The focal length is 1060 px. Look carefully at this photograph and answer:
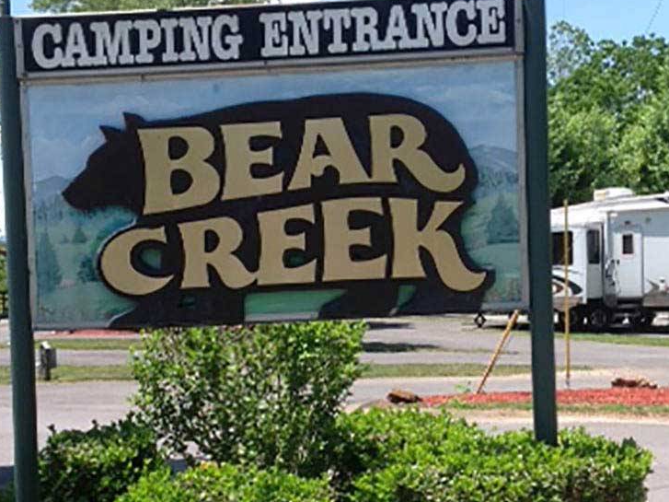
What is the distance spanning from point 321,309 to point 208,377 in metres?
1.10

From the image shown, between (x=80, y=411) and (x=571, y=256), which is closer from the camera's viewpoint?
(x=80, y=411)

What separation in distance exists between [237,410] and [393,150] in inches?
70.3

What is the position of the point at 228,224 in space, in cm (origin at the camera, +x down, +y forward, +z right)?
(-14, 542, -54)

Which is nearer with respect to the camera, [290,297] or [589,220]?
[290,297]

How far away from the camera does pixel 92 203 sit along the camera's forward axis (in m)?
5.44

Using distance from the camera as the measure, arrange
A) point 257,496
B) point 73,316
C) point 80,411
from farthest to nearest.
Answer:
point 80,411, point 73,316, point 257,496

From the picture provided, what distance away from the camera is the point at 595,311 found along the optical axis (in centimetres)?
3070

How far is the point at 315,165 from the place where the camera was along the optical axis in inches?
216

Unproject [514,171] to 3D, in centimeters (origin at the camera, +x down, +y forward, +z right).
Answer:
(-41, 553, 93)

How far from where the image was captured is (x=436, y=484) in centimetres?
462

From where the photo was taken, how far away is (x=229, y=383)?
617cm

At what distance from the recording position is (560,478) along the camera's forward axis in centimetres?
469

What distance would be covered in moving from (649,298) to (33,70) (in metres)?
25.7

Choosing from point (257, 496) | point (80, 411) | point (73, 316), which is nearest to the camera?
point (257, 496)

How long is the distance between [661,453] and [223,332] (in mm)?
6312

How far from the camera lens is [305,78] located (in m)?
5.47

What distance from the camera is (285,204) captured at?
17.9ft

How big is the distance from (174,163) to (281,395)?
5.00 ft

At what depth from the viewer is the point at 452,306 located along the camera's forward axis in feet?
18.0

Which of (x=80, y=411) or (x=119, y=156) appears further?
(x=80, y=411)

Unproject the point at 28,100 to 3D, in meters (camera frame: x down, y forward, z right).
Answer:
(-0.76, 5.40, -1.56)

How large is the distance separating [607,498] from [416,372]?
15.2m
